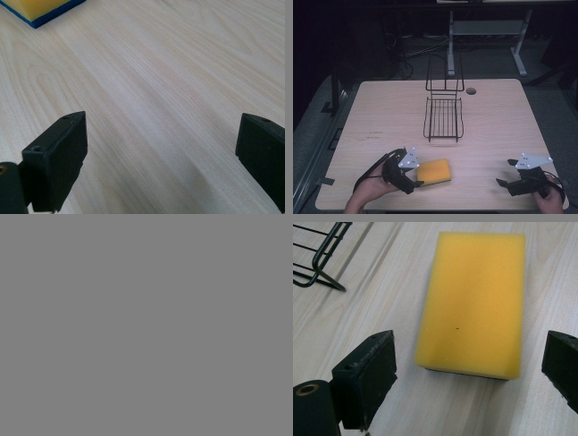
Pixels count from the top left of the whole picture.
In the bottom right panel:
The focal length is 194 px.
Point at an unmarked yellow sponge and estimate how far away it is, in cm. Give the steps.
Pixel: (473, 302)
Opposite edges: (425, 303), (522, 307)
Apparent size = √((522 − 425)² + (307 − 303)²) = 97 px
Physical size ≈ 6.8 cm
Distance = focal length × physical size ÷ apparent size = 194 × 6.8 ÷ 97 = 13.6 cm
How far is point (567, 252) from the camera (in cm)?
17.9
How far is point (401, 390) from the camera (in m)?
0.156
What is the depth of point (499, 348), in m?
0.124
